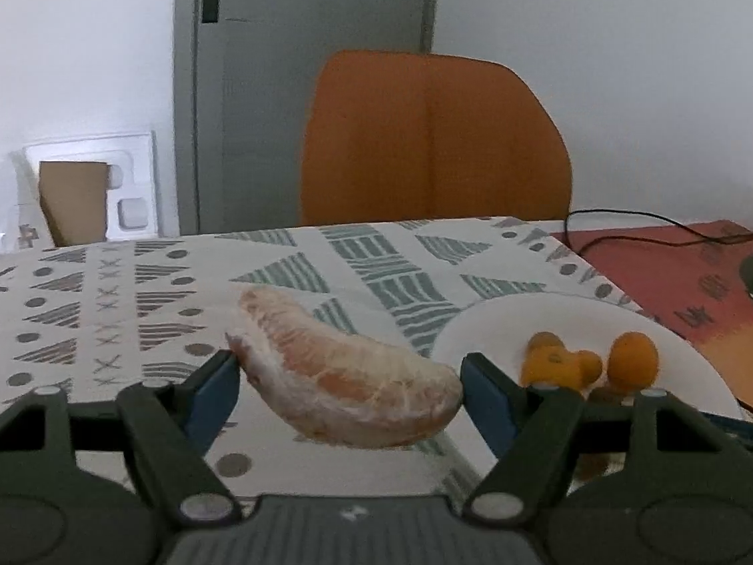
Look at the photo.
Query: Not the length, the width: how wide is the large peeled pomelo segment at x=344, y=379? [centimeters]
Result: 3.3 centimeters
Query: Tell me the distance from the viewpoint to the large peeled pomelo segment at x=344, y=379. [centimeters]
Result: 12.9 centimeters
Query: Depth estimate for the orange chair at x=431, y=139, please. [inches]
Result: 30.3 inches
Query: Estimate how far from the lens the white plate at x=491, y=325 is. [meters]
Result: 0.307 meters
